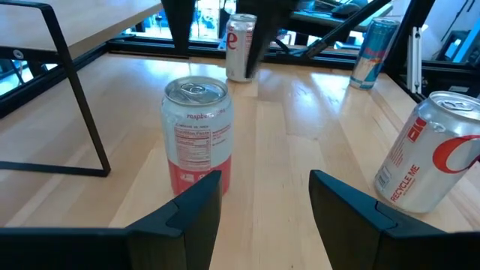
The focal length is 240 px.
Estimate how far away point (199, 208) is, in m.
0.070
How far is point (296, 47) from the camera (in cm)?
63.7
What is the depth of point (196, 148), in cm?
20.4
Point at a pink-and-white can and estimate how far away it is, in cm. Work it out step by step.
Position in the image: (196, 135)
Edge pixels: (163, 135), (233, 135)
Size in pixels = 233 - 163 = 70 px
Physical size: about 6.0 cm
Depth = focal length * physical size / size in pixels = 240 * 6.0 / 70 = 20.6 cm
